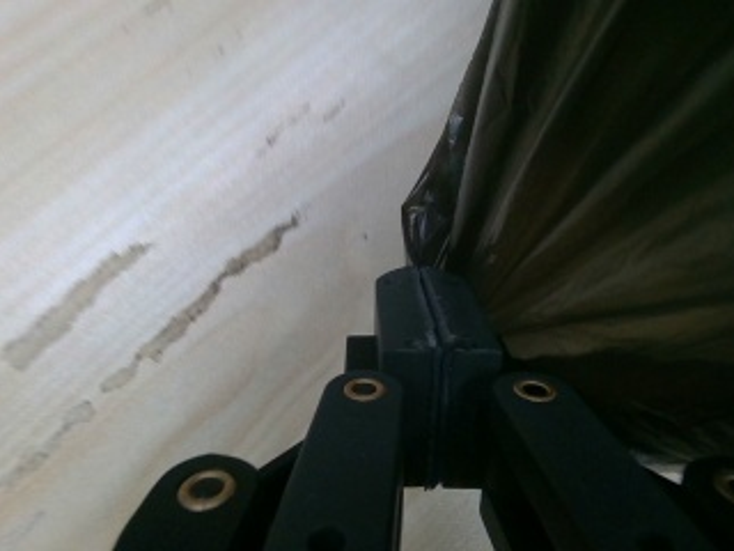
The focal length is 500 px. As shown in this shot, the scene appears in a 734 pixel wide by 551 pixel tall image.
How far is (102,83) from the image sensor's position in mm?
146

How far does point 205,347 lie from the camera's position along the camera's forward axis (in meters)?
0.131

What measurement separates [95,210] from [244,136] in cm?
4.6

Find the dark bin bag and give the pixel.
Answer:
(680, 196)

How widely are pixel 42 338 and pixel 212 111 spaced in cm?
7.7

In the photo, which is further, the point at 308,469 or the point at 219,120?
the point at 219,120

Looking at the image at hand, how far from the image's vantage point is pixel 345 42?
14.9 cm

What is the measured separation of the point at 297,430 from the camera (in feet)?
0.417

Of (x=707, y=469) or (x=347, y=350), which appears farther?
(x=347, y=350)

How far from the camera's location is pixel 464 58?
14.9cm

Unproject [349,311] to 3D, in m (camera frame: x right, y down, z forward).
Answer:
(-0.005, 0.010, 0.134)

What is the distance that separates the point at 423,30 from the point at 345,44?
0.080 feet

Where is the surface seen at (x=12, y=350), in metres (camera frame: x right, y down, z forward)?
(-0.093, 0.020, 0.130)

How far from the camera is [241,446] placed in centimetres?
12.6

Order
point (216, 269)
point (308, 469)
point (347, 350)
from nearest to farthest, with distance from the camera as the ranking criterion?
point (308, 469) → point (347, 350) → point (216, 269)

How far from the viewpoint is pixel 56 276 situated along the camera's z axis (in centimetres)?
13.4

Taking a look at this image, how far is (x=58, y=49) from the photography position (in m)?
0.147

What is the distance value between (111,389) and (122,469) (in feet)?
0.067
